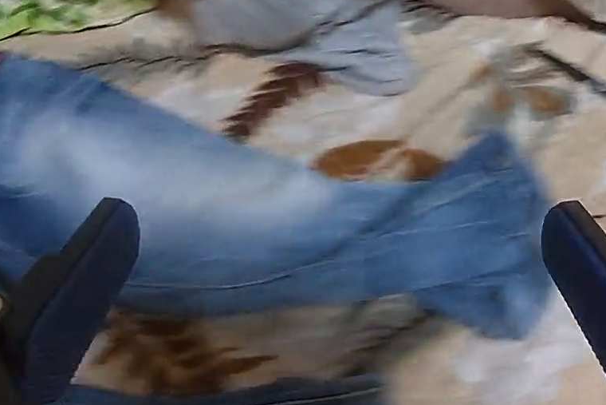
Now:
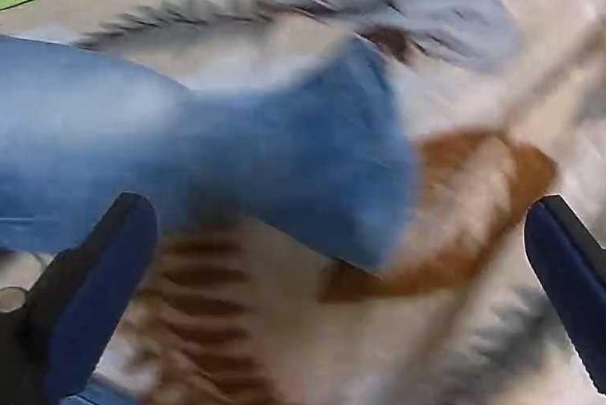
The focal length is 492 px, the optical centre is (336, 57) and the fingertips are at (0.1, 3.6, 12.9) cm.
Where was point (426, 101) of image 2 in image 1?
[337, 121]
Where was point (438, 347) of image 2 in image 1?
[355, 312]
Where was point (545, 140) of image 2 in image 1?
[439, 148]
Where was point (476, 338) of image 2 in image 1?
[387, 304]
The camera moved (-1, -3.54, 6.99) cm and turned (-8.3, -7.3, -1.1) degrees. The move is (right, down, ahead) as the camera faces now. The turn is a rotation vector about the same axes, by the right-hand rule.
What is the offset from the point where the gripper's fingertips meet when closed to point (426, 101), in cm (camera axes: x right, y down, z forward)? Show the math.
In image 1: (337, 121)
Lens distortion: small
With the camera's turn undone = (337, 121) rotated by (8.3, 7.3, 1.1) degrees = (399, 50)
Shift in y = 50 - 101 = -51 px
Pixels from centre = 50 - 57 = -7 px
Depth = (focal length * move down - pixels from centre * move ahead) / shift = (492 * (-3.54) - (-7) * 6.99) / (-51) = (-1741.68 - (-48.93)) / (-51) = -1692.75 / (-51) = 33.2 cm
Right of the camera: about 6.2 cm
Down from the camera: about 3.0 cm
From the fingertips = (right, down, depth) - fingertips = (6.2, 3.0, 33.2) - (0.1, 3.6, 12.9) = (6.1, -0.6, 20.3) cm
Between the fingers? no
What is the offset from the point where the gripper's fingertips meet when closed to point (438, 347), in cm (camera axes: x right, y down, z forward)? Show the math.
In image 1: (355, 312)
Lens distortion: too large to triangulate
Estimated depth: about 21.1 cm
Right of the camera: about 5.1 cm
Down from the camera: about 14.5 cm
From the fingertips = (right, down, depth) - fingertips = (5.1, 14.5, 21.1) - (0.1, 3.6, 12.9) = (5.0, 10.9, 8.2) cm
Between the fingers? no
